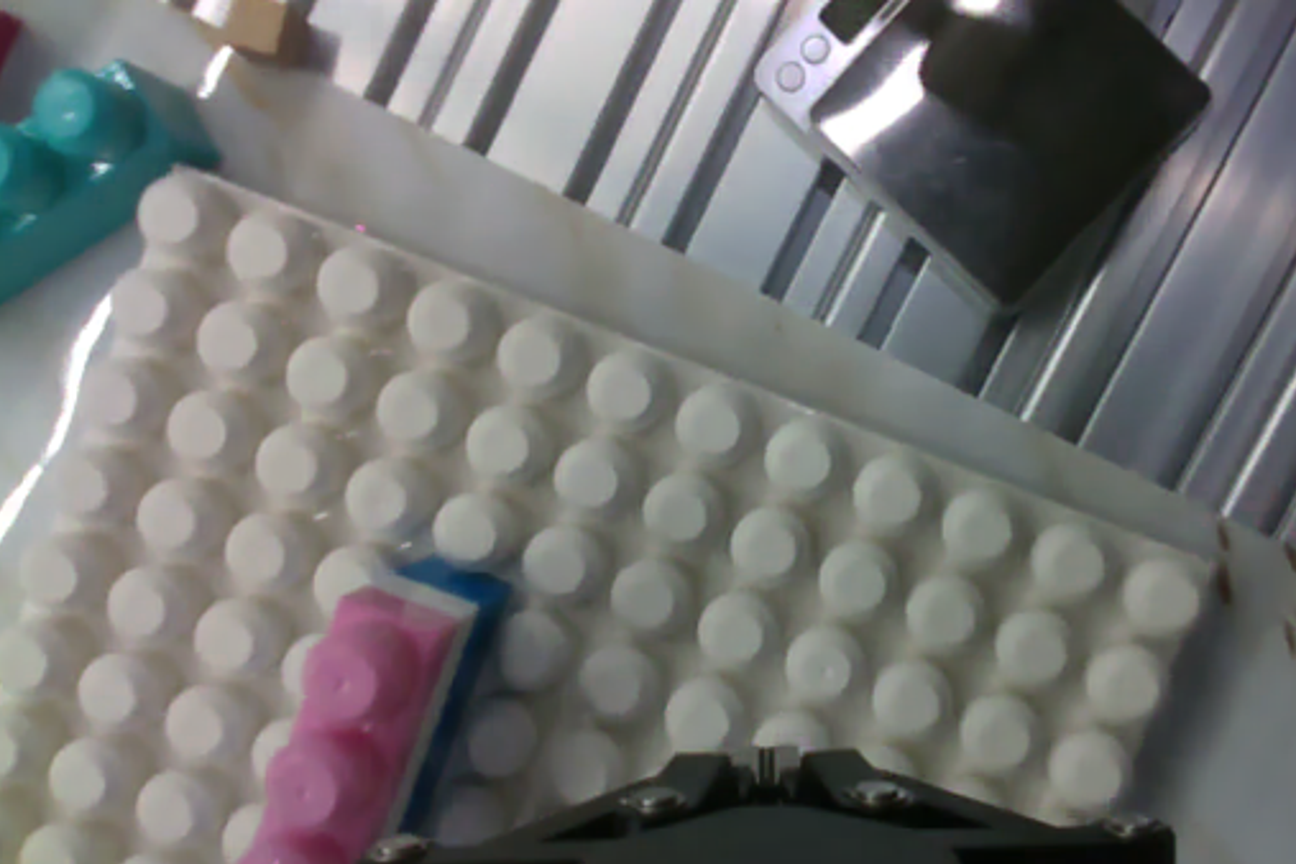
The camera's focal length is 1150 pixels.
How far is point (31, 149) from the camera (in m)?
0.370
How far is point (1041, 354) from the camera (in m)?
0.418
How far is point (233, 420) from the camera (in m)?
0.386
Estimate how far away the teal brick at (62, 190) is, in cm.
39.4
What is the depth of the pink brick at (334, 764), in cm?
33.5
